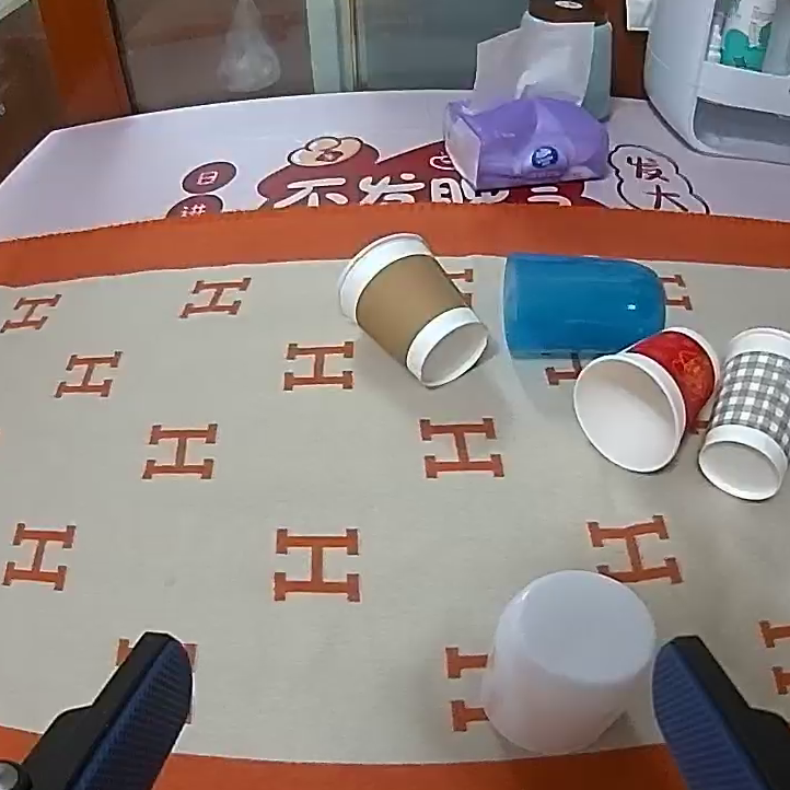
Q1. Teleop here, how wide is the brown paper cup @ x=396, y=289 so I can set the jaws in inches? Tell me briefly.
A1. Probably around 2.5 inches.

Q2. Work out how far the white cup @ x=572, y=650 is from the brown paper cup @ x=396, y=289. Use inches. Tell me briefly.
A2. Around 10.6 inches.

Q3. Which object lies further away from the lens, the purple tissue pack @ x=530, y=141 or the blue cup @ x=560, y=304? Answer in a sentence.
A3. That would be the purple tissue pack.

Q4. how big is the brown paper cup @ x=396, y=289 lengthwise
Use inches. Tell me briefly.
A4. About 4.2 inches, I think.

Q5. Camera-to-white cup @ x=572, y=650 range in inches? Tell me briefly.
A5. About 9.7 inches from the camera.

